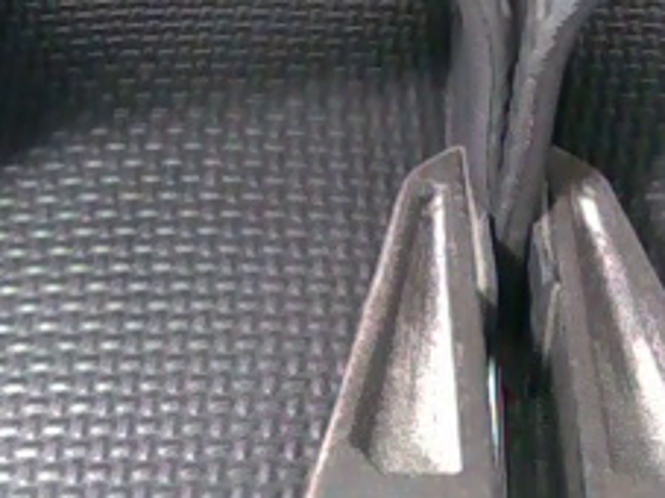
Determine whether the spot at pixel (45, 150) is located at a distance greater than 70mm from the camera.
Yes.
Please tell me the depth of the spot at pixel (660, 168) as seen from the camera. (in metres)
It's roughly 0.122m from the lens.
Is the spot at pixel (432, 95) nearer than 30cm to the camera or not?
Yes.
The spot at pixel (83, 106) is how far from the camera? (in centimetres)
The depth is 13.7cm.
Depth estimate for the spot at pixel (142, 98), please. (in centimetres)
13.7cm.
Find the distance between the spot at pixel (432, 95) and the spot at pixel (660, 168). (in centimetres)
Around 3.3cm.
